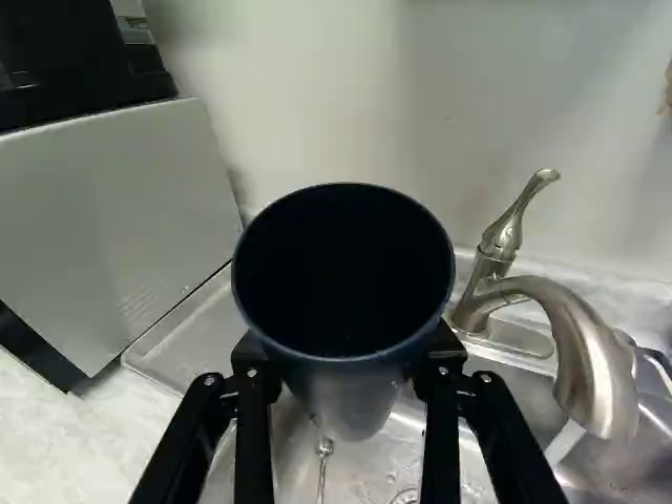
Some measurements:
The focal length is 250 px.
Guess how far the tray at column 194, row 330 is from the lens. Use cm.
about 43.5 centimeters
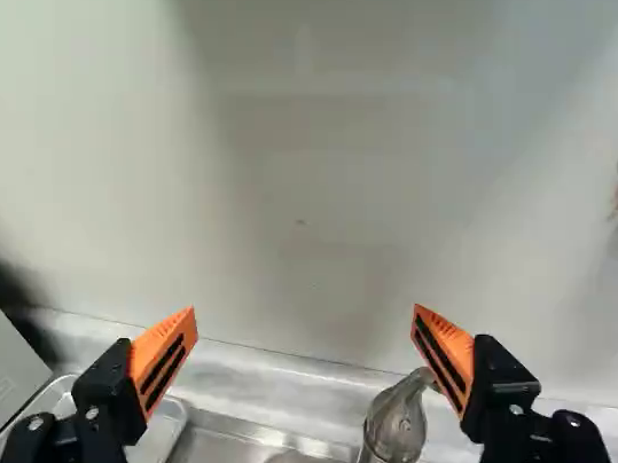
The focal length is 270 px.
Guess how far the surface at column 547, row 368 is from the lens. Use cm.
about 29.6 centimeters
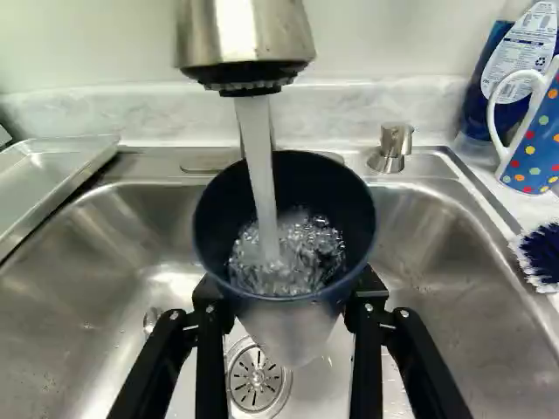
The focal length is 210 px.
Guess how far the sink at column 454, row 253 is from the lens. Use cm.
about 26.0 centimeters
